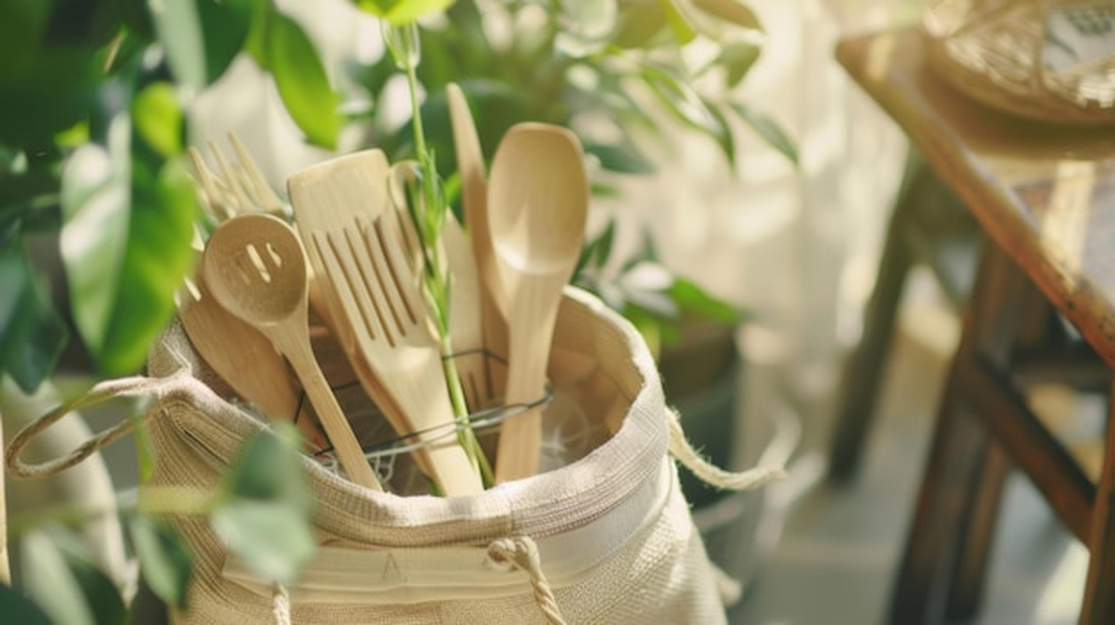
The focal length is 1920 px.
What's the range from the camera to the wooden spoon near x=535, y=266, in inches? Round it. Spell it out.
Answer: forty-five inches
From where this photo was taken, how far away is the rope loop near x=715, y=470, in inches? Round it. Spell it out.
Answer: forty-five inches
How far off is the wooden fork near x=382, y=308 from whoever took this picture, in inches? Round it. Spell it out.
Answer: forty-three inches
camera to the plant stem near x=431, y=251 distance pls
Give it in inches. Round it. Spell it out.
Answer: forty-four inches
